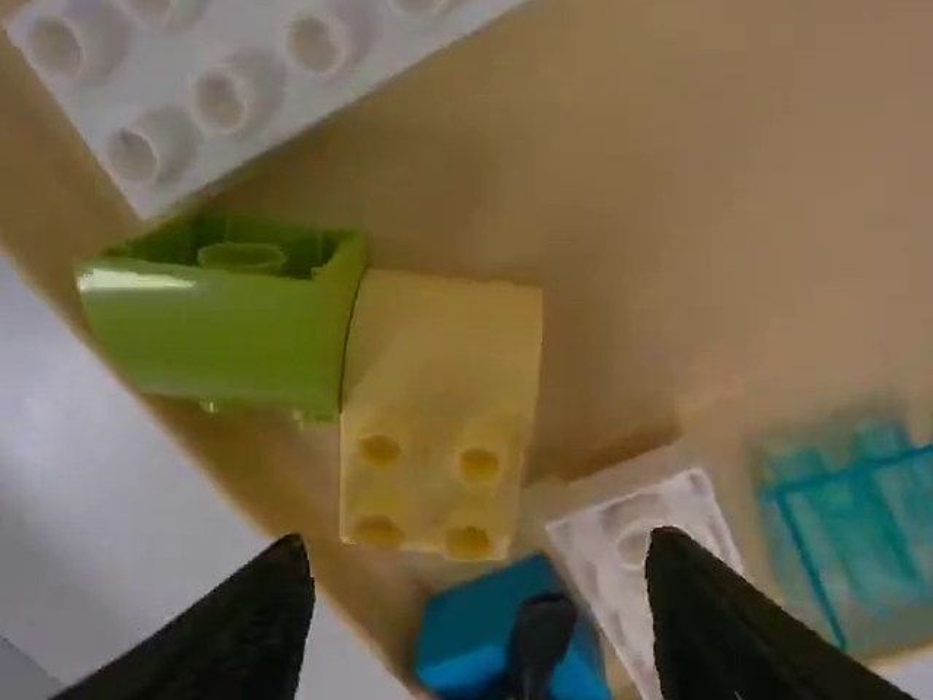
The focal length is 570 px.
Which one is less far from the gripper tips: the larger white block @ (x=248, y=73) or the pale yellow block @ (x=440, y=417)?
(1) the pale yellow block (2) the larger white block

(1)

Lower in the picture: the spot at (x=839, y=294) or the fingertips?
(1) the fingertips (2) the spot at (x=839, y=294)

(1)

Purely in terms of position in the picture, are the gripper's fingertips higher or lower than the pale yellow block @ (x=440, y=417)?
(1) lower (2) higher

(1)

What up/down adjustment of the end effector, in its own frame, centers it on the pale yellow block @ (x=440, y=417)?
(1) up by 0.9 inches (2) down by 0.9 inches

(1)

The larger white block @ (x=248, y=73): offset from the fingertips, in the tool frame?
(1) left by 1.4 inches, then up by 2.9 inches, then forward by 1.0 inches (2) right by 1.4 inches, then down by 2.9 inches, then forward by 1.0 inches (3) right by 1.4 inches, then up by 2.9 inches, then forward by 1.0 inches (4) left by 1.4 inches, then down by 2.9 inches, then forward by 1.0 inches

(1)

